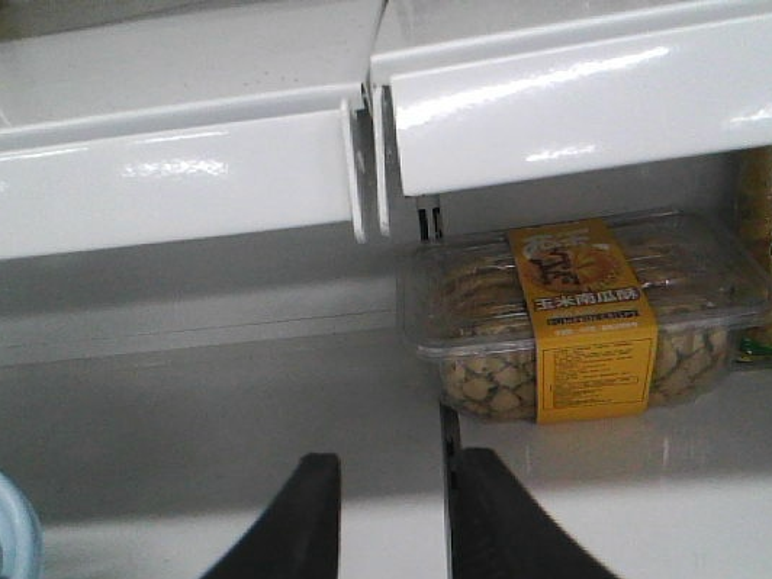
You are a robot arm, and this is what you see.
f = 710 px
> Is the yellow label located at (582,311) at a distance of less than 200 mm from the tips of the gripper fingers? Write 1 for yes and 0 for no.
0
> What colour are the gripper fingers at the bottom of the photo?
Black
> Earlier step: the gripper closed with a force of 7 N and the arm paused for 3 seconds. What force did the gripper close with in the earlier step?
The gripper closed with a force of 7 N.
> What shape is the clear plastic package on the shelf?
It is roughly a rectangular box with rounded corners.
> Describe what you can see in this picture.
A clear plastic package of snacks sits on a mostly empty shelf, with dark gripper fingers at the bottom of the view.
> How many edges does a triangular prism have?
Nine edges
